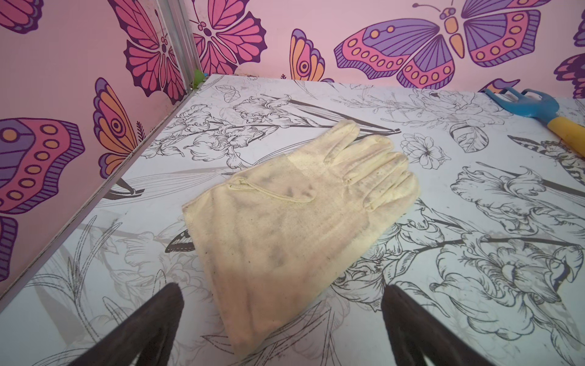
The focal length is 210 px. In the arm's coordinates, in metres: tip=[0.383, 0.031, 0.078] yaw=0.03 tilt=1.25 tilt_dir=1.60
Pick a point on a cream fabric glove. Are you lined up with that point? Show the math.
Cream fabric glove: at (281, 226)
Going straight down, the gripper lands at: (283, 328)
Offset right in the image ≈ -0.001 m
Offset up in the image ≈ 0.072 m
Image right, in the arm's axes = (cos(yaw), sin(yaw)) = (cos(0.03), sin(0.03)) = (1.000, 0.030)
Image up, in the arm's axes = (-sin(yaw), cos(yaw)) = (-0.030, 1.000)
Move = offset right × image right + offset up × image up = -0.001 × (1.000, 0.030) + 0.072 × (-0.030, 1.000) = (-0.003, 0.072) m
Goal = tip + move = (0.383, 0.031) + (-0.003, 0.072) = (0.380, 0.103) m
Length of the move = √((-0.003)² + 0.072²) = 0.072 m
Lined up (within 0.02 m)? 0.072 ≥ 0.02, so no
